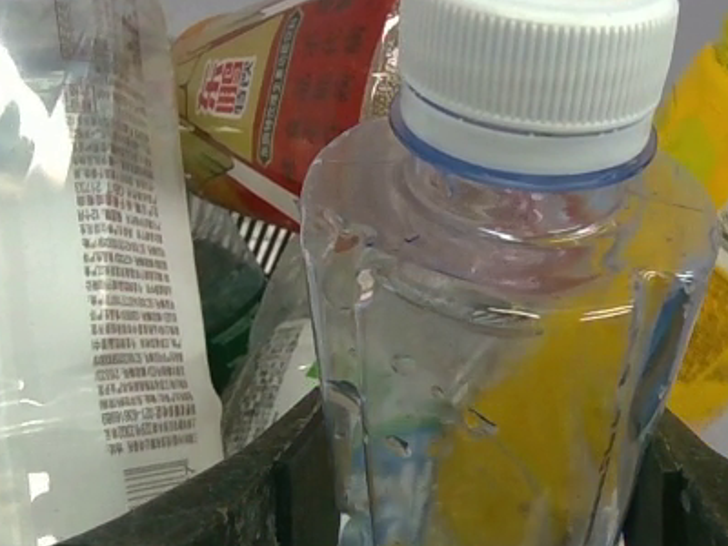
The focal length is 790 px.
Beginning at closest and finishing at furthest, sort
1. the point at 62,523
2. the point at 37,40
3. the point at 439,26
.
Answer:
the point at 439,26
the point at 62,523
the point at 37,40

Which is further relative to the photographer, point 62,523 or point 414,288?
point 62,523

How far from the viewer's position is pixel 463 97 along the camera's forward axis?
0.099m

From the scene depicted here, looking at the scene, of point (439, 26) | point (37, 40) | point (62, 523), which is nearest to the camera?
point (439, 26)

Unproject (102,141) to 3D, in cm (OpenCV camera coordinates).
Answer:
(-4.9, -2.5, 16.4)

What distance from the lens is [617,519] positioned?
0.121 meters

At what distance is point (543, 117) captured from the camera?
0.096m

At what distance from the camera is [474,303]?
0.101 m

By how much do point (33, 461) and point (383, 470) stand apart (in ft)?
0.211

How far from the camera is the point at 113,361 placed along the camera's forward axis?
153 mm

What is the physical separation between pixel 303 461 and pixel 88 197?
0.074 meters

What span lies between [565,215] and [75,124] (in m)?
0.102

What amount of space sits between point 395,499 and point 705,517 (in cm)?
5.3

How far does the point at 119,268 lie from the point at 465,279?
80 mm

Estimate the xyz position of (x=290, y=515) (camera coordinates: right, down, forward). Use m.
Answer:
(-0.009, 0.032, 0.108)

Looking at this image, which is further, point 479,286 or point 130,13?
point 130,13

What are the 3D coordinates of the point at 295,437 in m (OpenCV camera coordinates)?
(-0.009, 0.024, 0.117)

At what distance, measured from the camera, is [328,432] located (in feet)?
0.417

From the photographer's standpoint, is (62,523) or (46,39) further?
(46,39)

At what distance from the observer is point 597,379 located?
10.6 cm

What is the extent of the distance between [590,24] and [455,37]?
0.053ft

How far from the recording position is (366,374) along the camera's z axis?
0.374 ft

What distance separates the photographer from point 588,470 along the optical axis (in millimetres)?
113
